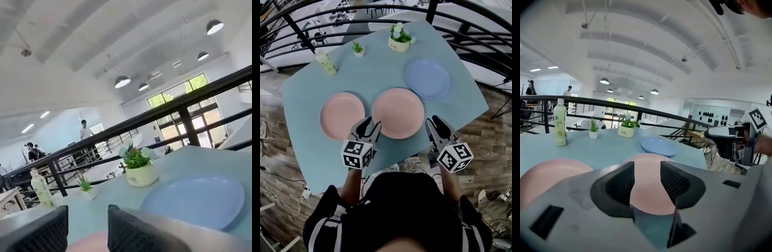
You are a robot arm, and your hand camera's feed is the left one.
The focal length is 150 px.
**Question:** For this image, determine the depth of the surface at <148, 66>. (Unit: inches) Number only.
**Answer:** 253.6

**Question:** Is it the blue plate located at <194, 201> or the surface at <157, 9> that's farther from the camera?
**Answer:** surface at <157, 9>

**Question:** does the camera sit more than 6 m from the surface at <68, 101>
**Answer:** No

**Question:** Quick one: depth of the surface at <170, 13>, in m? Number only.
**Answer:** 4.035

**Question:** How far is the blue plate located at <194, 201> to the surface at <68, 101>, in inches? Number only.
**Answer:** 172.7

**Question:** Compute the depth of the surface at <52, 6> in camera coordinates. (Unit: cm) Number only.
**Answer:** 229.6

